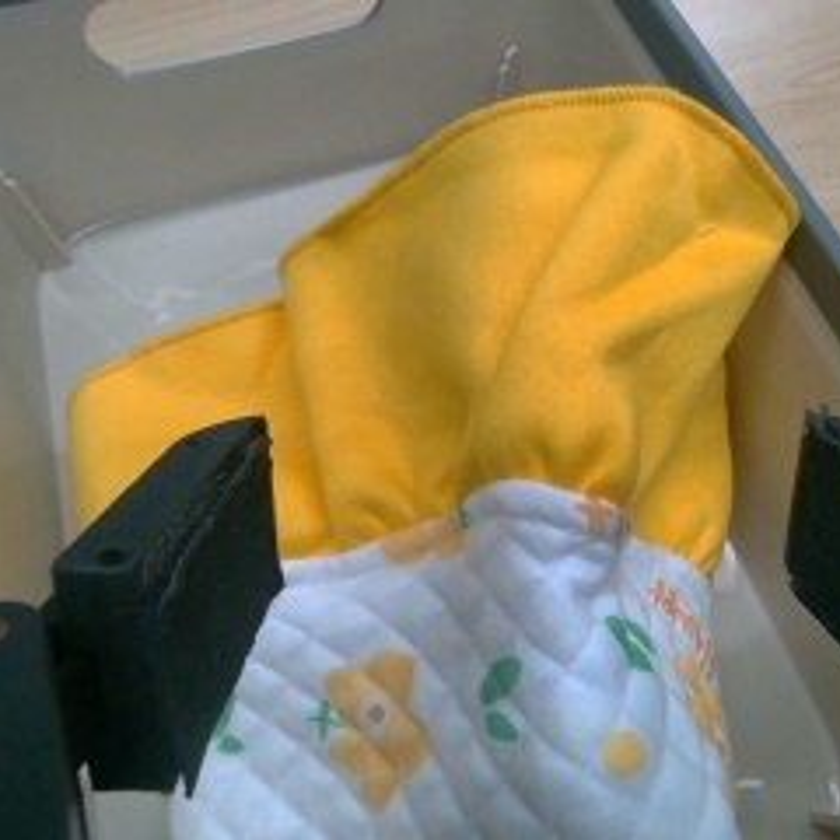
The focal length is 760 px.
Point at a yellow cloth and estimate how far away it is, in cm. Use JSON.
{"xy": [488, 341], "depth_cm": 13.4}
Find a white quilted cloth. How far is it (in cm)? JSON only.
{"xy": [477, 691], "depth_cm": 13.0}
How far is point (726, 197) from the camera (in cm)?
14.2
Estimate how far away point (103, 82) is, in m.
0.215
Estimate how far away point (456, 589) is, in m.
0.141
